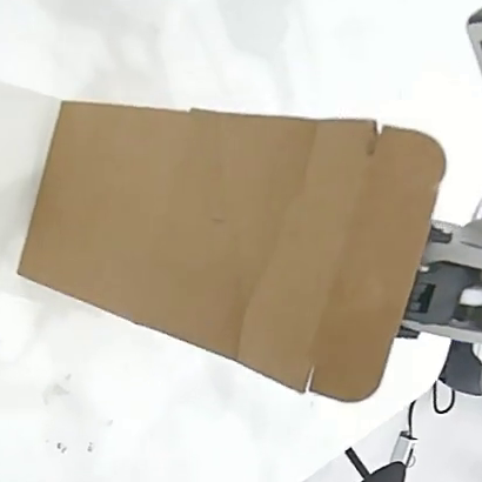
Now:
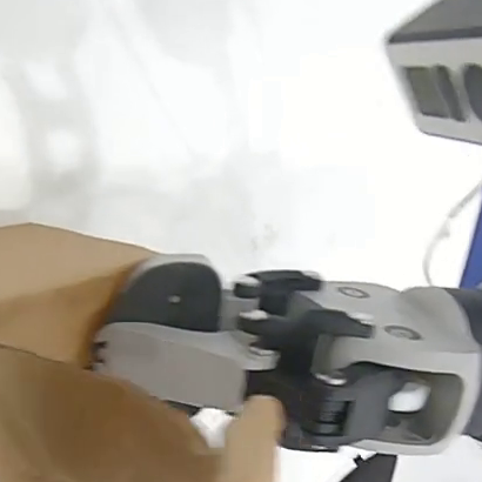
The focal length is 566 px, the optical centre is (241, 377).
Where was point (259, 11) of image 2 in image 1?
[308, 15]
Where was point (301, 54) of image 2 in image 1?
[338, 53]
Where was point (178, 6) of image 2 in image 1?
[254, 5]
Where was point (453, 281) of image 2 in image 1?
hidden
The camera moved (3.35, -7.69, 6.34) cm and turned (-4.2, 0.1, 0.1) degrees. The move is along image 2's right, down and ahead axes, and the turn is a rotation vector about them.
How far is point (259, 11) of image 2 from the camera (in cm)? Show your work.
In image 1: (308, 15)
Lens distortion: too large to triangulate
Depth by eye ≈ 27.5 cm
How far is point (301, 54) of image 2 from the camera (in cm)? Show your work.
In image 1: (338, 53)
Lens distortion: too large to triangulate
Depth by eye ≈ 31.3 cm
